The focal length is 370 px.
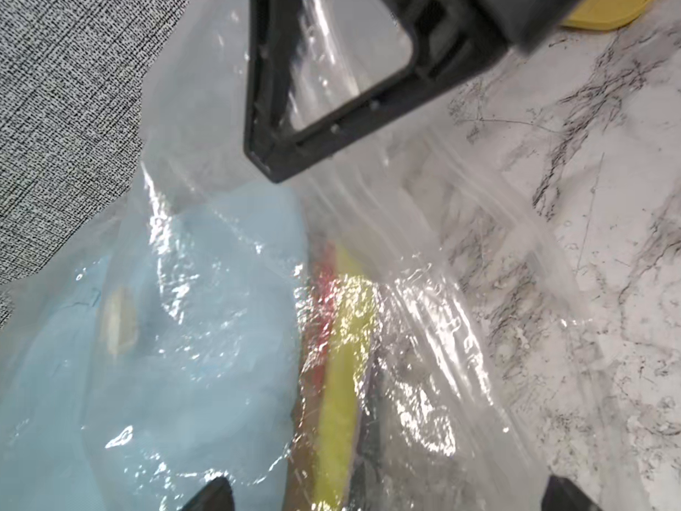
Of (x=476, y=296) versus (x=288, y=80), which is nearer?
(x=288, y=80)

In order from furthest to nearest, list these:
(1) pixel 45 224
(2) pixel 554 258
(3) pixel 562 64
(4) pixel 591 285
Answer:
(1) pixel 45 224 > (3) pixel 562 64 > (2) pixel 554 258 > (4) pixel 591 285

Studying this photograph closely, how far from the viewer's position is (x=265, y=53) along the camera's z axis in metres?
0.118

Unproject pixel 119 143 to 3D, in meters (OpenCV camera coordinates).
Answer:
(-0.294, -0.139, 0.547)

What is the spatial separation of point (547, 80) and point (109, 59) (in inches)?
20.32

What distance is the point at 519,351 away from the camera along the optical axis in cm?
27.9

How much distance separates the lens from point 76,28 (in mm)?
478

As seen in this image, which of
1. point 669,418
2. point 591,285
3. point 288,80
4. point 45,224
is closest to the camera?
point 288,80

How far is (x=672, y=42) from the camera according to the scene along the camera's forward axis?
12.79 inches

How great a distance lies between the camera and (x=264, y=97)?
0.127m

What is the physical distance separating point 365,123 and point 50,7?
1.708 feet

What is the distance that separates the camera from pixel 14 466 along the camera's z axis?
24.7 centimetres

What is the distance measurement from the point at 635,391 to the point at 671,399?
0.021 metres

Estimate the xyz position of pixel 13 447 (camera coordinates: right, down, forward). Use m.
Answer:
(-0.209, 0.117, 0.254)

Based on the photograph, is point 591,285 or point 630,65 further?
point 630,65

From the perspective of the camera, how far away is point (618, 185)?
0.965 ft

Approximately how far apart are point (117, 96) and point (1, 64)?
104 millimetres

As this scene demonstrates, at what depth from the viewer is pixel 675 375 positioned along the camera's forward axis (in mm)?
220

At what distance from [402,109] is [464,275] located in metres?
0.253

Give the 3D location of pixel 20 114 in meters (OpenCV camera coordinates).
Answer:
(-0.372, -0.152, 0.490)

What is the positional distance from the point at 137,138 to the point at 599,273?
58.3 cm

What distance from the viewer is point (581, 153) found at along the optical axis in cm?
32.3

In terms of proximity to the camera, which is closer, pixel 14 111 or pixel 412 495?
pixel 412 495
